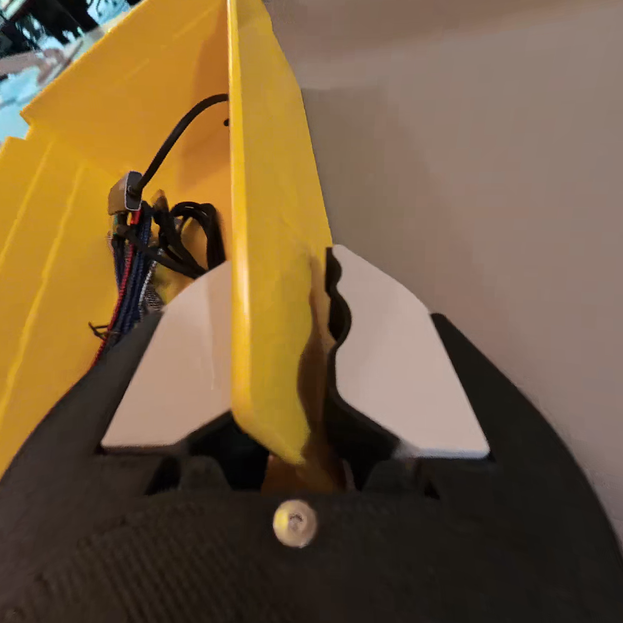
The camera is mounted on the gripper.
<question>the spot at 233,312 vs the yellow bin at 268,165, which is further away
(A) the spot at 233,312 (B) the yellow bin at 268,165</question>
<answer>B</answer>
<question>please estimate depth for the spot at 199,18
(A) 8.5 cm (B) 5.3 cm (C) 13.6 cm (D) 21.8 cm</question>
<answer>D</answer>
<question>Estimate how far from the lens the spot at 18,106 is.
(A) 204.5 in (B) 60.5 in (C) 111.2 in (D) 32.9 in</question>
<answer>D</answer>
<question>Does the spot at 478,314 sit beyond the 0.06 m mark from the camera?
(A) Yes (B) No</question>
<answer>A</answer>
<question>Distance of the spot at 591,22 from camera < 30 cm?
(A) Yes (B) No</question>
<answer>A</answer>
